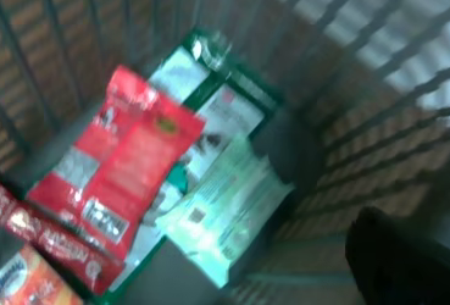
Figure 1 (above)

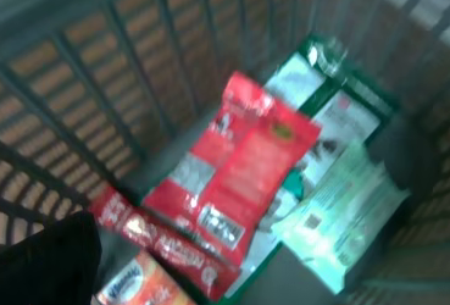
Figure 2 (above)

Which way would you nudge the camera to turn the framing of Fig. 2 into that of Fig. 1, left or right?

right

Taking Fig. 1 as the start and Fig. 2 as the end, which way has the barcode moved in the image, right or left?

right

